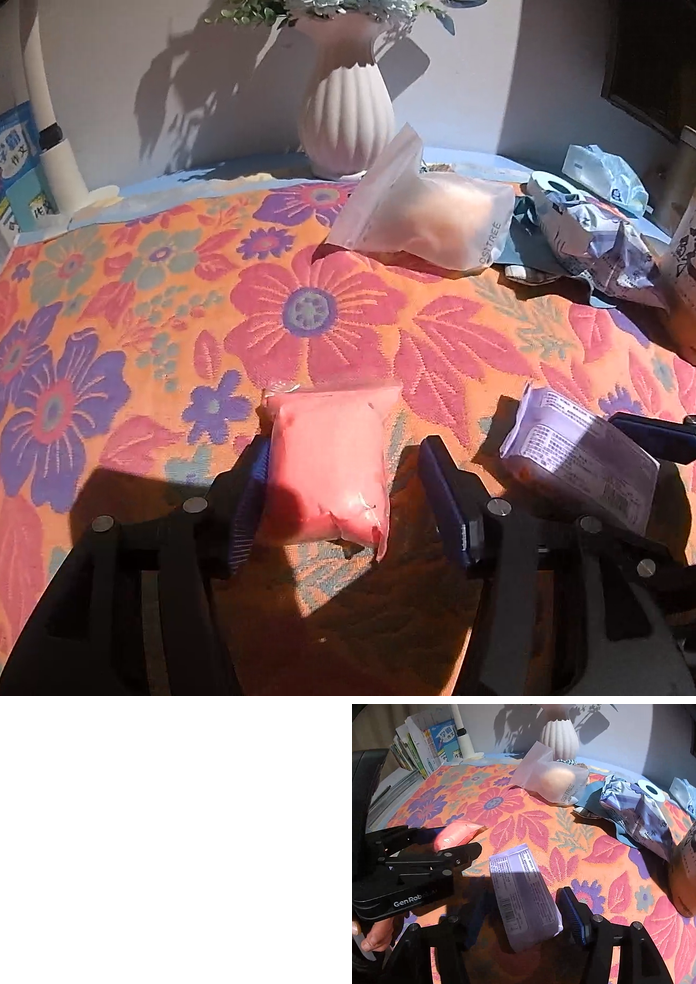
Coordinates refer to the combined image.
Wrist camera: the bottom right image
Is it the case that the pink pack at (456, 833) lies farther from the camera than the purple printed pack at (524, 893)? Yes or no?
yes
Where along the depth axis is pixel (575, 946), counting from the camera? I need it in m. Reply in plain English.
Measured from the camera, pixel (575, 946) is 0.087 metres away.
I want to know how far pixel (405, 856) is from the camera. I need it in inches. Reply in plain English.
From the viewpoint of this photo, pixel (405, 856) is 3.3 inches away.
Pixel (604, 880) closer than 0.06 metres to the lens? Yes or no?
no
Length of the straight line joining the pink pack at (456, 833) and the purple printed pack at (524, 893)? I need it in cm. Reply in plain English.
The purple printed pack at (524, 893) lies at a distance from the pink pack at (456, 833) of about 10.2 centimetres.
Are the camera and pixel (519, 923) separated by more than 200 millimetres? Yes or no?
no
